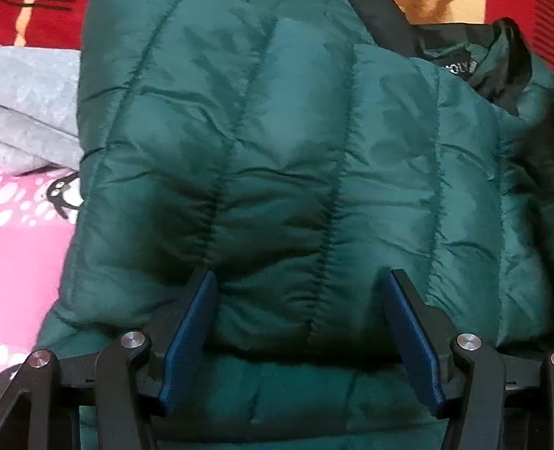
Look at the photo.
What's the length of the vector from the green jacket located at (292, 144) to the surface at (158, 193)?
About 5.7 centimetres
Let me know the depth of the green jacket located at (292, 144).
About 13.4 centimetres
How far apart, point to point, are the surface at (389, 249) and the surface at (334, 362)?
About 5.1 centimetres
